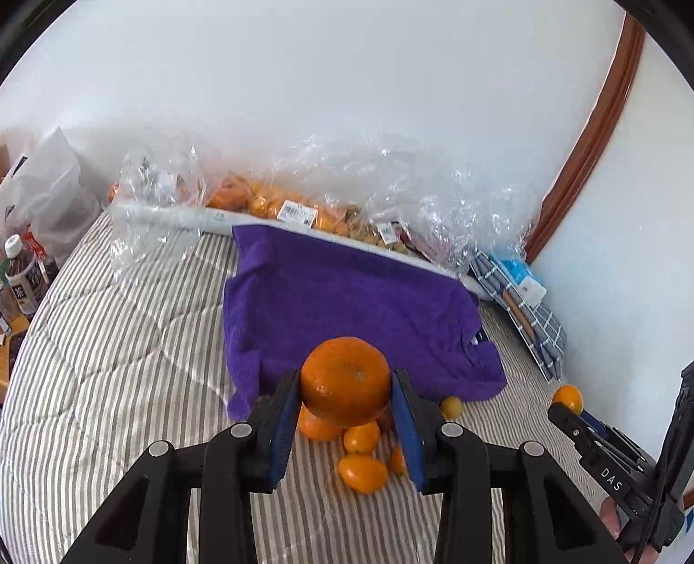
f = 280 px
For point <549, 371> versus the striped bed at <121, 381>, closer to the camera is the striped bed at <121, 381>.
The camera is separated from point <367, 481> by 18 centimetres.
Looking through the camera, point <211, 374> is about 23 centimetres away.
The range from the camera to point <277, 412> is 8 centimetres.
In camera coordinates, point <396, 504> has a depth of 19 centimetres.
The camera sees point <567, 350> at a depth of 55 centimetres.
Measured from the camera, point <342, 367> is 11 centimetres away.
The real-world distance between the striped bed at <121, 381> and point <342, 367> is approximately 22 centimetres.
